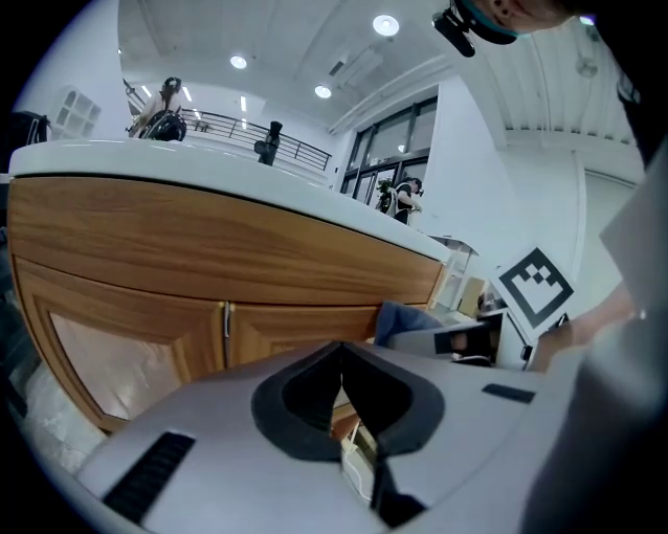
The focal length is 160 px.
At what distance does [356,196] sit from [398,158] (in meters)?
1.636

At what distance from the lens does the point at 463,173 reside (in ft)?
5.768

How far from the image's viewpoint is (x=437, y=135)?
81.80 inches

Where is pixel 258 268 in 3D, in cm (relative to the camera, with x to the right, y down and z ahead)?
(-5.3, 0.1, 10.5)

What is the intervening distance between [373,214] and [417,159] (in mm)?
3870

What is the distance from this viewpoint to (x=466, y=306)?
1.634 meters

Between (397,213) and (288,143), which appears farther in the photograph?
(288,143)

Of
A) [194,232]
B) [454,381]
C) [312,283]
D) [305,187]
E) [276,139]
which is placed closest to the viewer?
[454,381]

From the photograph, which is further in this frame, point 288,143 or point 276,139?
point 288,143

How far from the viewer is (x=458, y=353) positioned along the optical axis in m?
0.112

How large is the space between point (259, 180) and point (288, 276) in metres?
0.071

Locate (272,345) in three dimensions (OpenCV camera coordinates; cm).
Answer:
(-5.4, 6.9, 12.8)

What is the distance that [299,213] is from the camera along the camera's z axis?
111mm

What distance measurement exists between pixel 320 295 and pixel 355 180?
525.4 centimetres

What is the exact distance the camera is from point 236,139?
12.607 feet

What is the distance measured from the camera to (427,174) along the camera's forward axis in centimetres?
228.5

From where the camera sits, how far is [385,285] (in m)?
0.174

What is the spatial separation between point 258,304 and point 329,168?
6.525 m

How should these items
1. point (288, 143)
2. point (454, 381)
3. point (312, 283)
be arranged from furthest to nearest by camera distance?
point (288, 143) → point (312, 283) → point (454, 381)

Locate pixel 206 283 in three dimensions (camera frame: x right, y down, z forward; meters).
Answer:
(-0.086, 0.011, 0.090)

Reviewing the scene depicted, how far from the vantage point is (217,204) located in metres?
0.081

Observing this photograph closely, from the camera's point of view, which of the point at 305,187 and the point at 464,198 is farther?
the point at 464,198

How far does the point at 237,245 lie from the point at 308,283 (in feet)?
0.198
